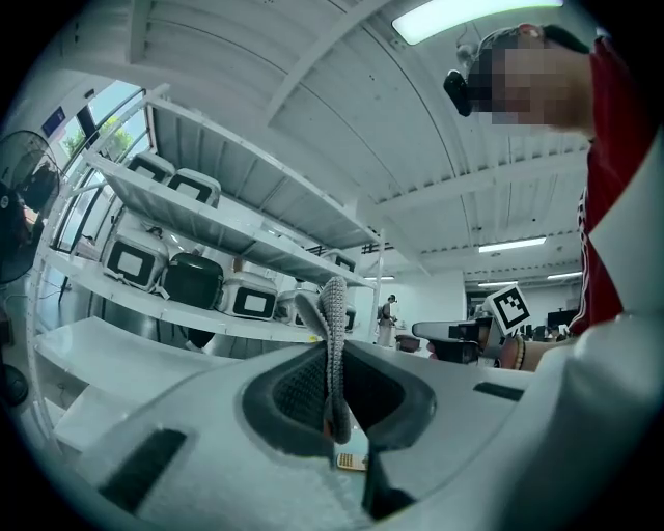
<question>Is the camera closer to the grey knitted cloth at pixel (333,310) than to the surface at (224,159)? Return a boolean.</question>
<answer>true</answer>
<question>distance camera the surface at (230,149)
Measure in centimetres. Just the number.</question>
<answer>68.1</answer>
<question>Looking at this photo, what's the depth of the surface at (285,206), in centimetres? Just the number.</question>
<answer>119.6</answer>
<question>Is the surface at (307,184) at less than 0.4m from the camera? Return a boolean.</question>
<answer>false</answer>
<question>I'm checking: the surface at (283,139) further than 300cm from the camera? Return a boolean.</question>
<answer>false</answer>
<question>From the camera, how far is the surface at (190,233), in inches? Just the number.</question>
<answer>34.2</answer>
